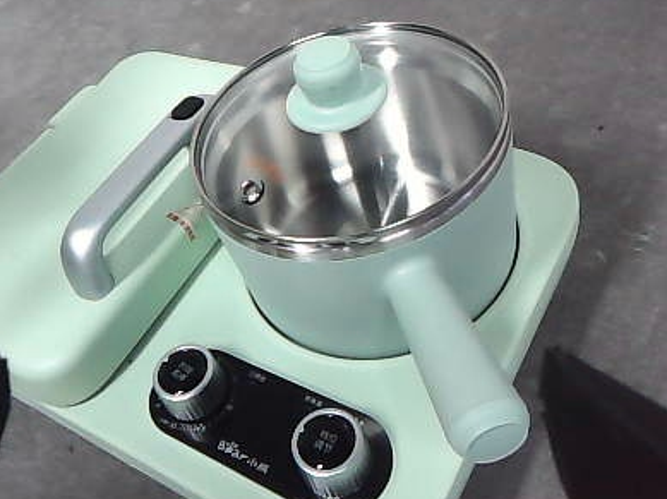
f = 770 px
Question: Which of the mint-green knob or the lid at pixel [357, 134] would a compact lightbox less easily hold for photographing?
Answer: the lid

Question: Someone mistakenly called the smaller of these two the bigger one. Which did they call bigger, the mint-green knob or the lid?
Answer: the mint-green knob

